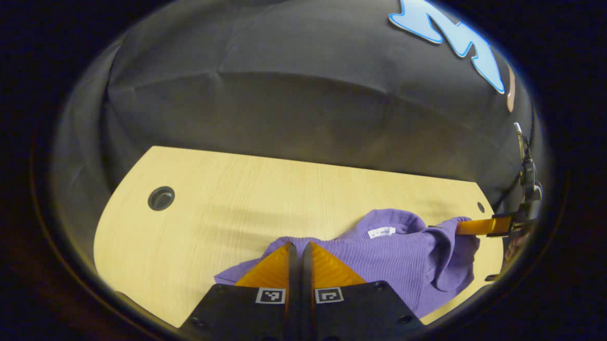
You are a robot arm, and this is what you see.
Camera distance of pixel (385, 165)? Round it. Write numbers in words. fifteen inches
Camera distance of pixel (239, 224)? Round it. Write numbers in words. nine inches
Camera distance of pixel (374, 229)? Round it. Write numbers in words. nine inches
